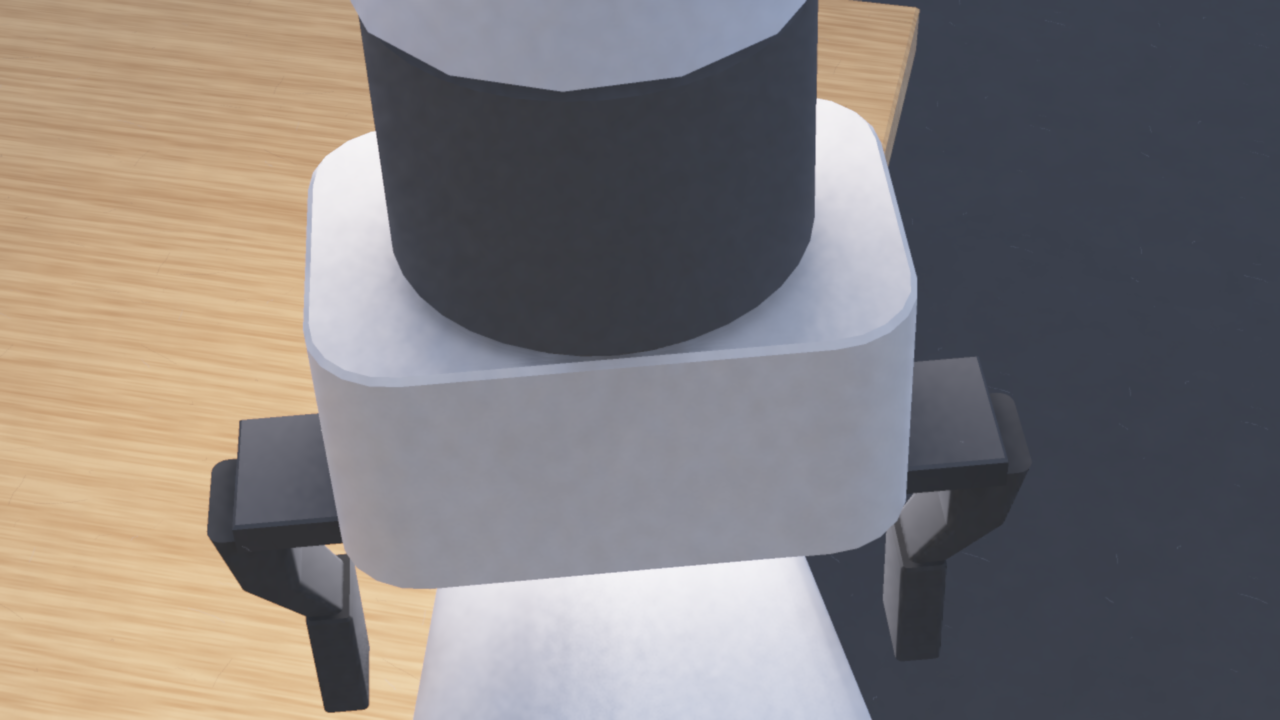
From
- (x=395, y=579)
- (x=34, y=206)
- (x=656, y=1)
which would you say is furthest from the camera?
(x=34, y=206)

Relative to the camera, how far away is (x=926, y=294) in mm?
2445

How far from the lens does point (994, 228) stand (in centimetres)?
254.1

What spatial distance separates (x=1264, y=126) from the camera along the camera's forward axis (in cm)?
270.8

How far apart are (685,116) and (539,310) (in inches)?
1.38

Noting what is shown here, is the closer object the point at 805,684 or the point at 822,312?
the point at 822,312

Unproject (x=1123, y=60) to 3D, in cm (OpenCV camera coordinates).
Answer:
(59.4, -36.8, 282.4)

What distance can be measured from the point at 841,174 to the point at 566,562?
0.068m

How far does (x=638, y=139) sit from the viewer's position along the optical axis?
277mm

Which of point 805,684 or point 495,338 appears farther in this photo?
point 805,684

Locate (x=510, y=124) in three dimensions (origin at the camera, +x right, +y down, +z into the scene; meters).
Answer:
(-0.016, -0.028, 0.277)

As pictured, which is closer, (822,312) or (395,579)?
(822,312)

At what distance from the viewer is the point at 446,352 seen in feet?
1.005

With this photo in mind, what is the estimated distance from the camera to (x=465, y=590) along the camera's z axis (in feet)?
1.263

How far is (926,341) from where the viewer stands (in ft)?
7.811

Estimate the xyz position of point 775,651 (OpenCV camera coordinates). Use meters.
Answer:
(0.021, 0.046, 0.361)

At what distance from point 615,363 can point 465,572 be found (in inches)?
1.74

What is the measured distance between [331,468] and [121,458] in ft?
2.191

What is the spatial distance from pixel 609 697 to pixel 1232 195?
2.360 m

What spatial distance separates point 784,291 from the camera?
31.3 centimetres

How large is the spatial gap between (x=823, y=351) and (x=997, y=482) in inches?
2.23

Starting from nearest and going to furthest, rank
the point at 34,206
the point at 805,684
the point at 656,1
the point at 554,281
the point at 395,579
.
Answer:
the point at 656,1
the point at 554,281
the point at 395,579
the point at 805,684
the point at 34,206

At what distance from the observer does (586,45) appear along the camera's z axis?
0.265 m
